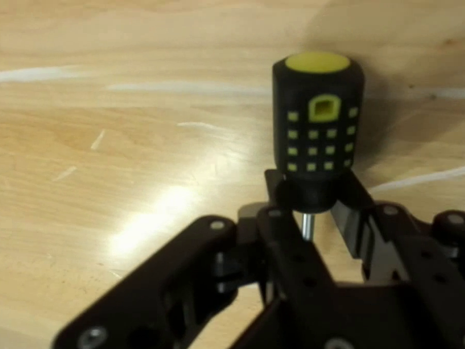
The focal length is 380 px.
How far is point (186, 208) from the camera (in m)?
0.233
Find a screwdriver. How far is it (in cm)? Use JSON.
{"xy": [319, 79], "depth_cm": 12.7}
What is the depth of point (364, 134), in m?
0.175
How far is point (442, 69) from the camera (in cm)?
15.0
